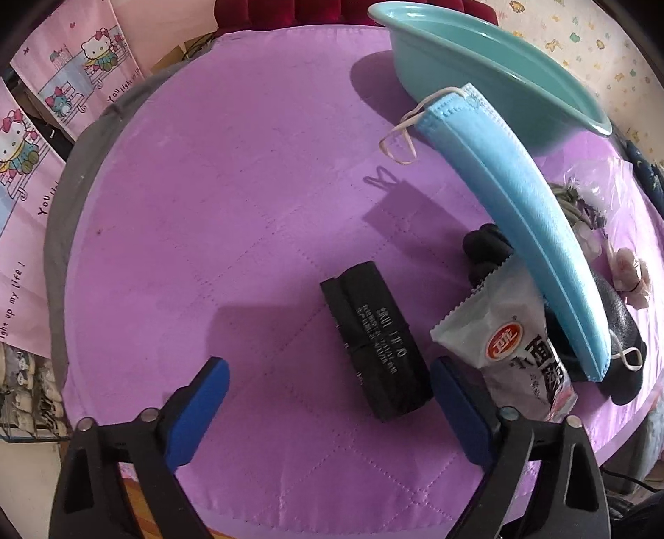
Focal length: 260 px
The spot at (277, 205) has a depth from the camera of 169 millimetres.
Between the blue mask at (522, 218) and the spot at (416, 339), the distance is 87 millimetres.
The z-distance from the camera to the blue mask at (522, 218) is 77 millimetres.
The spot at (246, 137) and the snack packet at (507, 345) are 235 millimetres apart.
